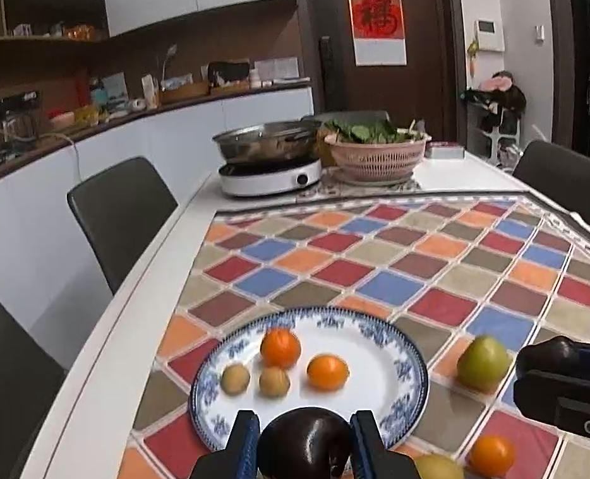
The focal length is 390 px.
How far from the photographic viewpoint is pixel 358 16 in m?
2.159

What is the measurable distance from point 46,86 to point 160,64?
0.688m

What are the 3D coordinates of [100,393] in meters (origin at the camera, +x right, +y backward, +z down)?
(-0.215, -0.360, 0.157)

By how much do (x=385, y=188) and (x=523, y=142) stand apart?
166.6 cm

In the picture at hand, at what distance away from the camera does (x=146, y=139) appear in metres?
1.882

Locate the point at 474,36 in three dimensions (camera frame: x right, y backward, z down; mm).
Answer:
(1071, -2008, -1328)

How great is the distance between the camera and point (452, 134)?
7.711 feet

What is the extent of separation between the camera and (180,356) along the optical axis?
0.404 m

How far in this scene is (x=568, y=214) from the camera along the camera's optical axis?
2.187 ft

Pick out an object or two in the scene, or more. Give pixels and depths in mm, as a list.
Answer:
- metal pan (267,141): 838 mm
- dining table (157,298): 531 mm

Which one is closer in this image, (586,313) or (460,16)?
(586,313)

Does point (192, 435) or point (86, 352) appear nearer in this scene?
point (192, 435)

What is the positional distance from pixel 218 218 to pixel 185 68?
167.5 cm

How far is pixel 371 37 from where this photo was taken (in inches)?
87.14

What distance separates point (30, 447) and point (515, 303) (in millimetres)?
880

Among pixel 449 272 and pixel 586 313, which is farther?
pixel 449 272

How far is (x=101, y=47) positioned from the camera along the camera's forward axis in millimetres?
1857

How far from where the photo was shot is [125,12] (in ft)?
5.522
